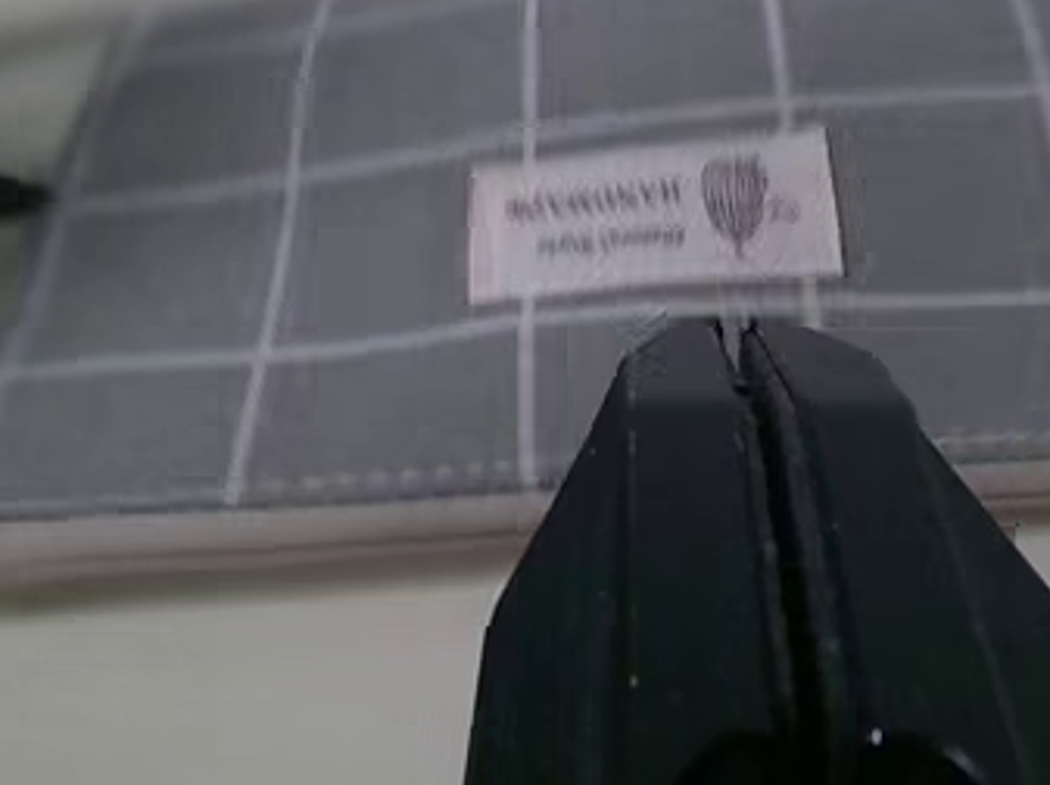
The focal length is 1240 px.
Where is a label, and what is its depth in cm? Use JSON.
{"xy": [649, 225], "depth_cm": 18.2}
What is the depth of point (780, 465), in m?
0.074
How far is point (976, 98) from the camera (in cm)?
19.3
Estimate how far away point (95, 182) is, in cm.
21.1
